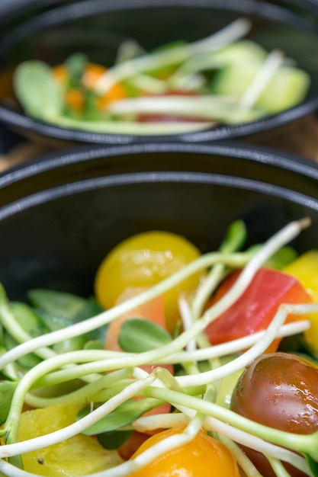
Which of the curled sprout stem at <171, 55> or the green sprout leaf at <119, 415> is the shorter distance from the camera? It's the green sprout leaf.
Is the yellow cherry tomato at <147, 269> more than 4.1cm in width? No.
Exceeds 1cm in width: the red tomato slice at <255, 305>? Yes.
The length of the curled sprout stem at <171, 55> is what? 5.7cm, roughly.
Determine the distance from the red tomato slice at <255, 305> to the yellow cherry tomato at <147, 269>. Just about 2.7cm.
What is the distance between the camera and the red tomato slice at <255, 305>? That's 19.6cm.
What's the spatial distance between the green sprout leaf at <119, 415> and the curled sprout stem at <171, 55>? That's roughly 18.3cm.
